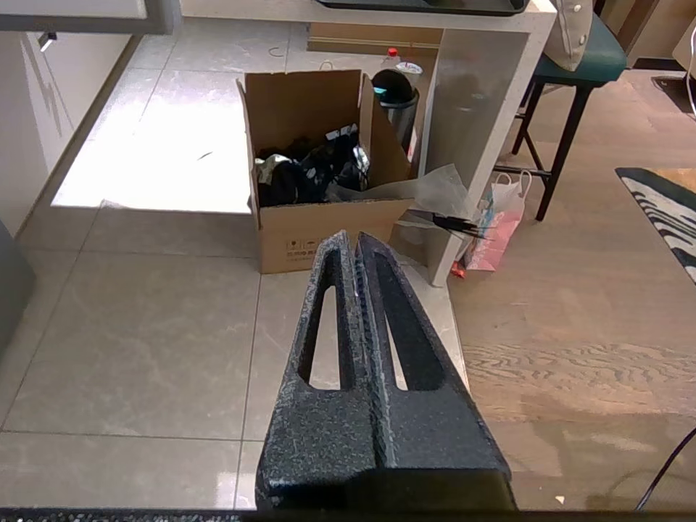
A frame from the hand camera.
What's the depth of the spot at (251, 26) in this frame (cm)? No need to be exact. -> Roughly 250cm
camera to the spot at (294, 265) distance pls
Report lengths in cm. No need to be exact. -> Roughly 146cm
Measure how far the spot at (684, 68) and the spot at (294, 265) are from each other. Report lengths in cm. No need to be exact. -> Roughly 219cm
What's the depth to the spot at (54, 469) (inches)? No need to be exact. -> Roughly 41in
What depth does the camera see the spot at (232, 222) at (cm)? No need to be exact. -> Roughly 158cm
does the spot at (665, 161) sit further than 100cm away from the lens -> Yes
